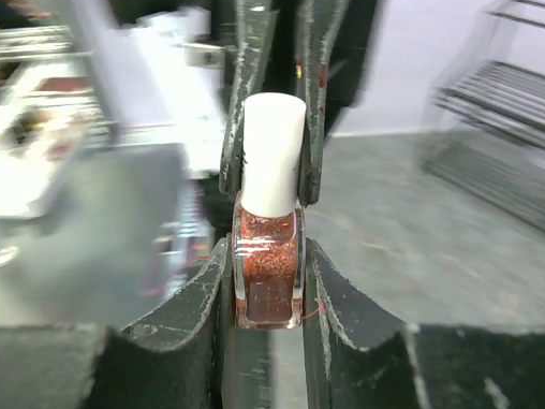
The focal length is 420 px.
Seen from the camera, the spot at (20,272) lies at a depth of 61.3 centimetres.
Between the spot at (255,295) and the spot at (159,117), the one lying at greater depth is the spot at (159,117).
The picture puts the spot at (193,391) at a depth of 7.0 centimetres.
